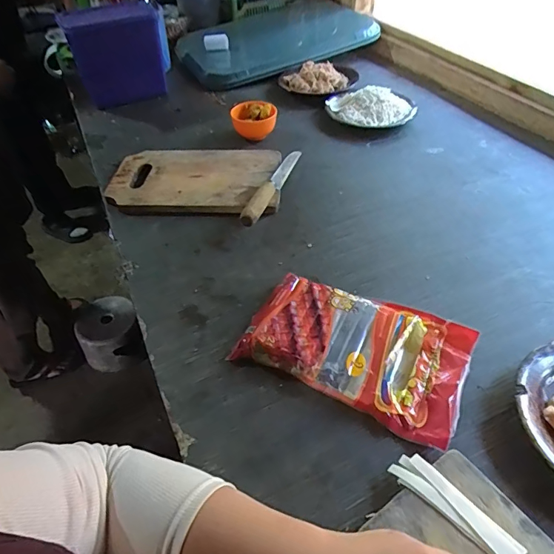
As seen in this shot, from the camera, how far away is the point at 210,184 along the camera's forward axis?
27.62 inches

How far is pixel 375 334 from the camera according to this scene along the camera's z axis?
464mm

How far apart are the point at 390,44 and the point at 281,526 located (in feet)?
3.780

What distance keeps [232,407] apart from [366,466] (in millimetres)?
142

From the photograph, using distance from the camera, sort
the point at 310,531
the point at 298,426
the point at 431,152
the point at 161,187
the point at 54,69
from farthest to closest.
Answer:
the point at 54,69 > the point at 431,152 > the point at 161,187 > the point at 298,426 > the point at 310,531

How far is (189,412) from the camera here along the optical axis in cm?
43.1

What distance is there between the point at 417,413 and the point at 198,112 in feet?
2.521

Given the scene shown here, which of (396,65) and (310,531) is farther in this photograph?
(396,65)

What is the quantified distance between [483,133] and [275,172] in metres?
0.446

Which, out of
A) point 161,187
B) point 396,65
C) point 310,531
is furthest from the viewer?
point 396,65

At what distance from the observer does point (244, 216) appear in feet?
1.980

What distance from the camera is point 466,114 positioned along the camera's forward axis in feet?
2.926

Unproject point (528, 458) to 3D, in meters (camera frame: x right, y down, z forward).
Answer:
(0.238, 0.172, 0.397)

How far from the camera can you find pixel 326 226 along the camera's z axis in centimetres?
64.0

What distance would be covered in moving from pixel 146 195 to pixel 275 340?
370mm

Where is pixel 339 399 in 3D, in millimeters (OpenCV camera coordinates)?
(65, 127, 436)

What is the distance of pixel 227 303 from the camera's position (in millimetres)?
545

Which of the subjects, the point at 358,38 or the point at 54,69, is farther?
the point at 54,69

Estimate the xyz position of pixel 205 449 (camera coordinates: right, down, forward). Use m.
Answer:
(-0.069, 0.168, 0.408)

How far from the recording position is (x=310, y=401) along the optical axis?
439 mm

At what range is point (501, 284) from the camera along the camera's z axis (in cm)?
55.0

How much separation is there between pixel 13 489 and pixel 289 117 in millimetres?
821

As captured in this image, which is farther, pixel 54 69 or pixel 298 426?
pixel 54 69
